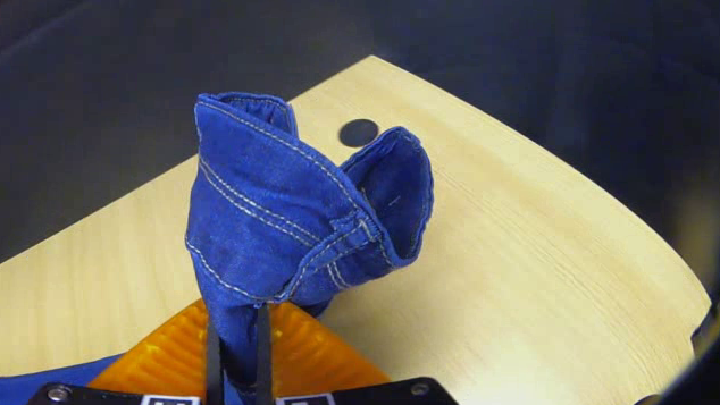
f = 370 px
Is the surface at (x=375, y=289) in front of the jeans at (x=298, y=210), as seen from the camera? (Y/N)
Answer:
N
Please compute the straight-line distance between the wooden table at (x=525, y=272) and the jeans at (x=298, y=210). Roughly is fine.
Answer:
29 centimeters
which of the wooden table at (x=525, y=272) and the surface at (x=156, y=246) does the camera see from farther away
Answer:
the surface at (x=156, y=246)
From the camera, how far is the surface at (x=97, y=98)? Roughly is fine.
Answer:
32 centimeters
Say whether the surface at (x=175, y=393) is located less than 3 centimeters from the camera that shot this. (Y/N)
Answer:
N
